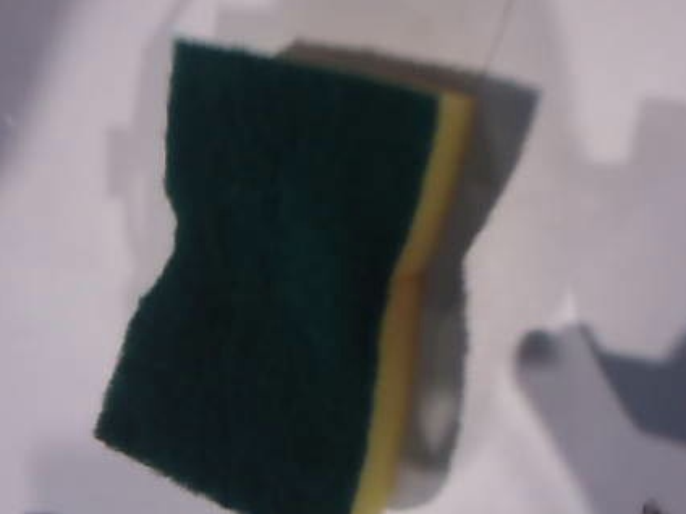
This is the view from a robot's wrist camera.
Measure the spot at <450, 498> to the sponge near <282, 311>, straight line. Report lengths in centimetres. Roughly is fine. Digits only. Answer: 6
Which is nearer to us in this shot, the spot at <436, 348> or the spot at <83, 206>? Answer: spot at <436, 348>
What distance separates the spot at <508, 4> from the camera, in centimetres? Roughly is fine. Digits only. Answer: 17
